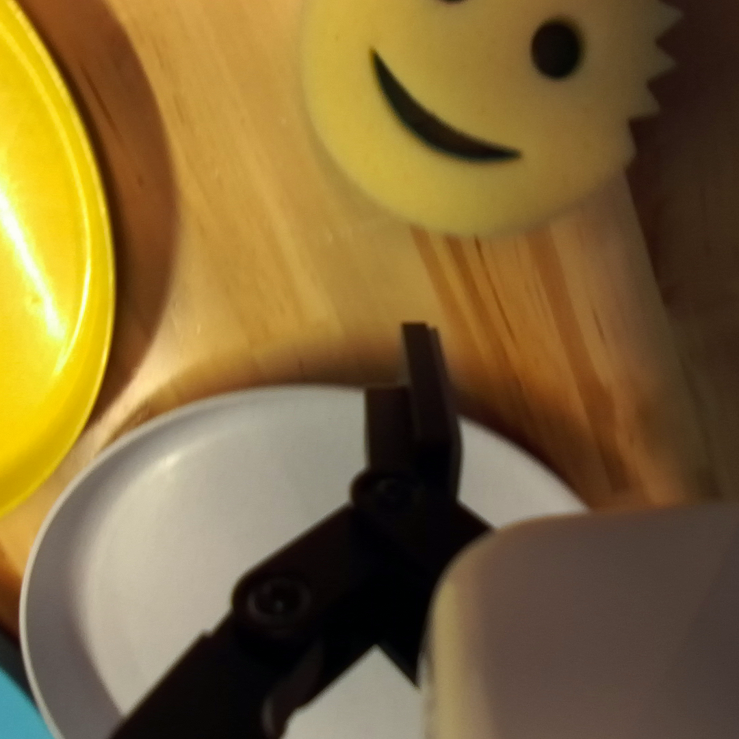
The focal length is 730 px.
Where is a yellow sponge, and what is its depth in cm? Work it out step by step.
Position in the image: (477, 96)
Opposite edges: (310, 117), (638, 117)
Size in pixels = 638 - 310 = 328 px
Actual size ≈ 8.4 cm
Distance from the camera = focal length * actual size / size in pixels = 730 * 8.4 / 328 = 18.7 cm
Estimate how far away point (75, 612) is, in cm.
31.3
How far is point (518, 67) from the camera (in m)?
0.181
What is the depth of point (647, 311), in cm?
24.7
